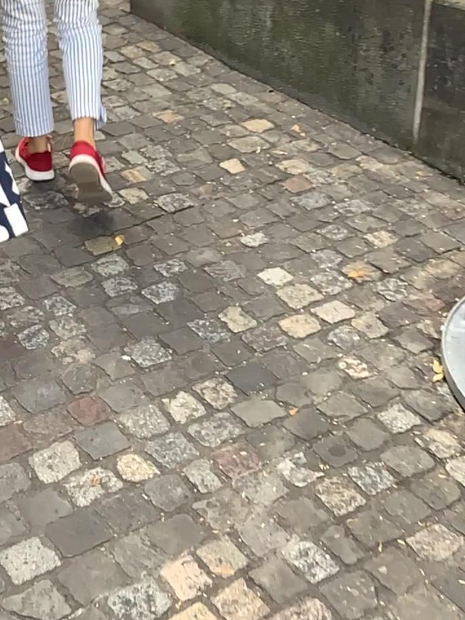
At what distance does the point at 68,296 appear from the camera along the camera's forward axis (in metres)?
2.75

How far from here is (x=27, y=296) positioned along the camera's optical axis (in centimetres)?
273

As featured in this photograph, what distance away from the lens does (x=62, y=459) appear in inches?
88.1

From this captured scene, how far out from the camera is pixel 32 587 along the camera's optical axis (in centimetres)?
195

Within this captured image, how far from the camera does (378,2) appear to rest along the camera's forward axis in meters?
3.50

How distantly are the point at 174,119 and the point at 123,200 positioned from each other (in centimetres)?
60

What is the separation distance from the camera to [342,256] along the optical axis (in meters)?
3.00

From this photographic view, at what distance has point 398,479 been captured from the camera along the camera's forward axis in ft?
7.41

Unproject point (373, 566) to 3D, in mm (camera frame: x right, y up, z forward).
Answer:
(255, -464, 2058)

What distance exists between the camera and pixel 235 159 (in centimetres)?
346

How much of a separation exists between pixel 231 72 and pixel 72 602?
254 centimetres

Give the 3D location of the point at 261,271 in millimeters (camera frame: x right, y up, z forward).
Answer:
(77, 103, 2910)

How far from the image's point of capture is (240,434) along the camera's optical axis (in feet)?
7.71

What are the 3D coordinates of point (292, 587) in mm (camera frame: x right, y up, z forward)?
(104, -488, 1999)
